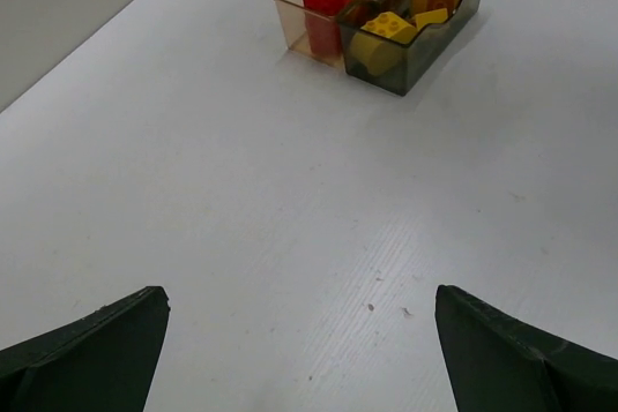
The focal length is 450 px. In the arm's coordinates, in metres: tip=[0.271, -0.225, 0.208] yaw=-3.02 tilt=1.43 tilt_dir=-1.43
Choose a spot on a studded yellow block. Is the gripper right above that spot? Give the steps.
Studded yellow block: pixel (377, 54)
Where the gripper would land: (349, 410)
Offset right in the image ≈ 0.044 m
Offset up in the image ≈ 0.306 m
Image right, in the arm's axes = (cos(yaw), sin(yaw)) = (cos(-3.02), sin(-3.02)) = (-0.993, -0.121)
Image up, in the arm's axes = (-sin(yaw), cos(yaw)) = (0.121, -0.993)
Move = offset right × image right + offset up × image up = 0.044 × (-0.993, -0.121) + 0.306 × (0.121, -0.993) = (-0.007, -0.309) m
Target = tip + move = (0.271, -0.225) + (-0.007, -0.309) = (0.264, -0.534) m
Length of the move = √((-0.007)² + (-0.309)²) = 0.309 m
Lined up (within 0.02 m)? 0.309 ≥ 0.02, so no
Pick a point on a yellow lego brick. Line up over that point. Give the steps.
Yellow lego brick: pixel (439, 17)
Where the gripper would land: (349, 410)
Offset right in the image ≈ 0.111 m
Offset up in the image ≈ 0.364 m
Image right, in the arm's axes = (cos(yaw), sin(yaw)) = (cos(-3.02), sin(-3.02)) = (-0.993, -0.121)
Image up, in the arm's axes = (-sin(yaw), cos(yaw)) = (0.121, -0.993)
Move = offset right × image right + offset up × image up = 0.111 × (-0.993, -0.121) + 0.364 × (0.121, -0.993) = (-0.066, -0.375) m
Target = tip + move = (0.271, -0.225) + (-0.066, -0.375) = (0.205, -0.600) m
Length of the move = √((-0.066)² + (-0.375)²) = 0.381 m
Lined up already (within 0.02 m)? 0.381 ≥ 0.02, so no
